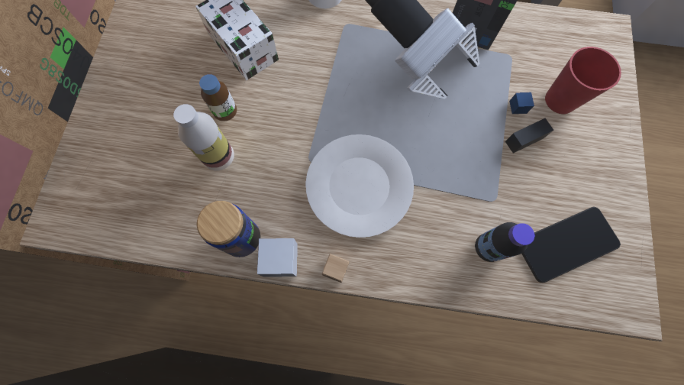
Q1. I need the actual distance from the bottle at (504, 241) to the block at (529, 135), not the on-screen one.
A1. 227 mm

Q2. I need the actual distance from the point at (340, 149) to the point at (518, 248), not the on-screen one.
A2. 326 mm

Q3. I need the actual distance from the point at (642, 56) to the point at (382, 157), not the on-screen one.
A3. 1652 mm

